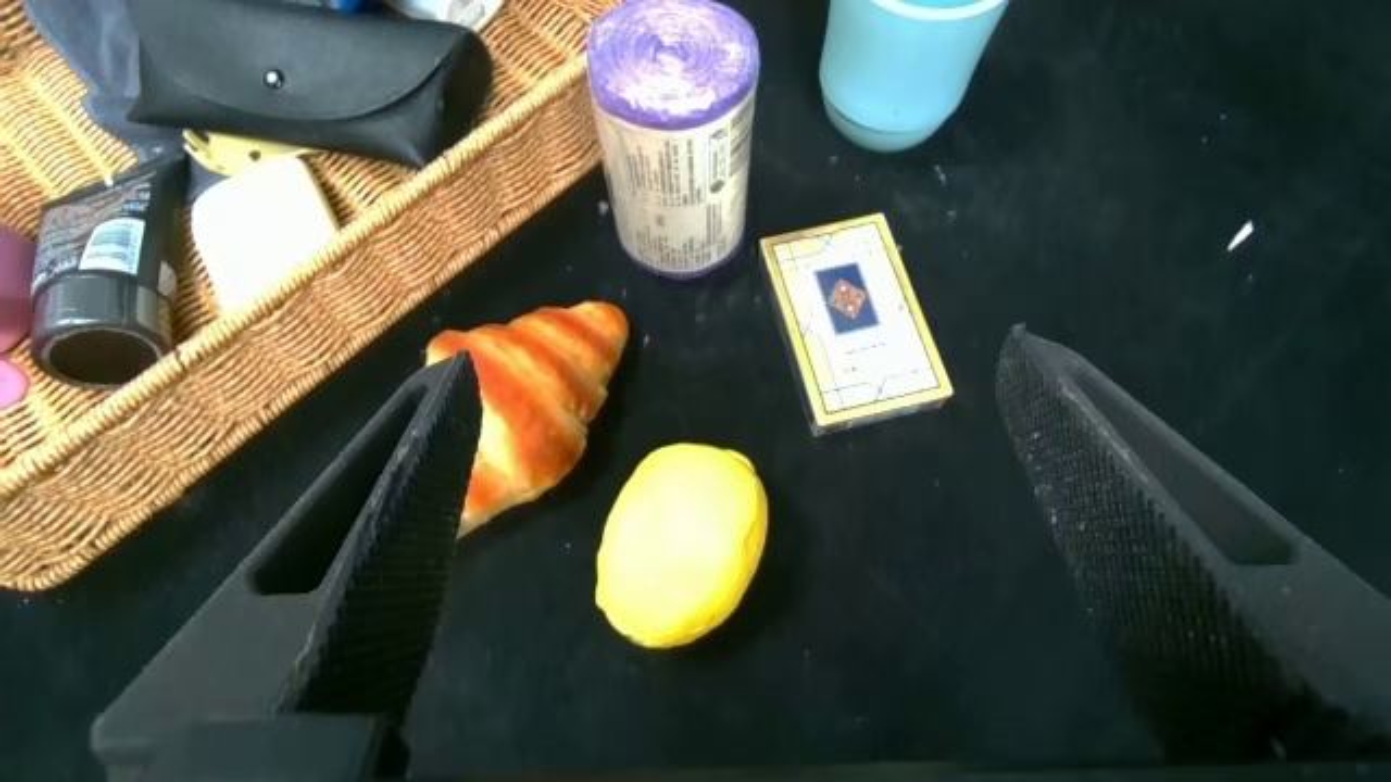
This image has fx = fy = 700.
- How wide is the lemon at <687, 520>, so I know how far to open the claw? Round it.
- about 6 centimeters
- How far off is the lemon at <687, 520> from whoever took this picture? Round it.
- about 25 centimeters
- Estimate how far from the lens the purple roll at <674, 46> is. Round it.
- about 25 centimeters
- how far apart the purple roll at <674, 46> and the lemon at <687, 520>
Round it.
- about 17 centimeters
